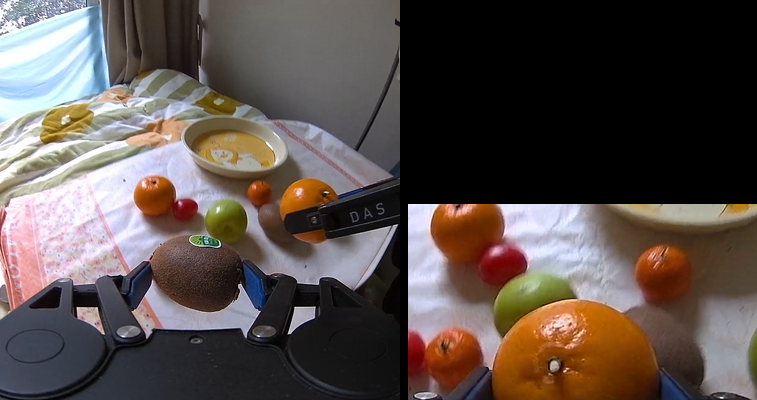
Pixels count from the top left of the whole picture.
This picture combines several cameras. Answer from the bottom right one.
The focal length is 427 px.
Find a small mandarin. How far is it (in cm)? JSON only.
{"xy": [662, 272], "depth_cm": 26.1}
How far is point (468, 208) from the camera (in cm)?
30.2
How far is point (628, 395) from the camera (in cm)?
11.7
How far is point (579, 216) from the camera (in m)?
0.334
